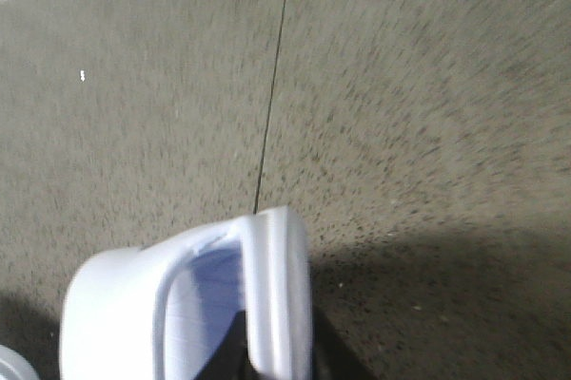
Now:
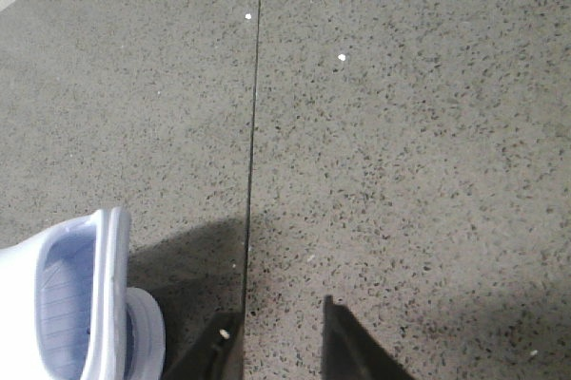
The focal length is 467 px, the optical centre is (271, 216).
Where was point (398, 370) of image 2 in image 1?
on the gripper
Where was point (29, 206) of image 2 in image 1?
[50, 209]
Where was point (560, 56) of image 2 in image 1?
[548, 164]
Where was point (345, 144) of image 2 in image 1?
[342, 210]
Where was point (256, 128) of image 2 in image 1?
[262, 175]
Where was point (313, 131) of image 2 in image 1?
[314, 190]
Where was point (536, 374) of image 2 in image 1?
out of view
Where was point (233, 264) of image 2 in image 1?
hidden
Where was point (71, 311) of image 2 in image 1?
hidden
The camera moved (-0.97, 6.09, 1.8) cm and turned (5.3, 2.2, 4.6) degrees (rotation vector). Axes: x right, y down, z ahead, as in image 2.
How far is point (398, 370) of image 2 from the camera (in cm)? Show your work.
Same point in image 1: it moves with the camera, so can't triangulate
Depth by eye ≈ 8.3 cm
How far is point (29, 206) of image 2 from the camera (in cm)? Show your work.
Same point in image 1: (50, 209)
Lens distortion: small
With the camera's turn undone = (50, 209) rotated by (-5.3, -2.2, -4.6) degrees = (28, 271)
Disparity in y = 271 − 206 = 65 px
Pixels from centre = 271 − 216 = 55 px
Depth = (focal length × move down − pixels from centre × move ahead) / disparity = (467 × 6.09 − 55 × 1.8) / 65 = (2844.03 − 99) / 65 = 2745.03 / 65 = 42.2 cm
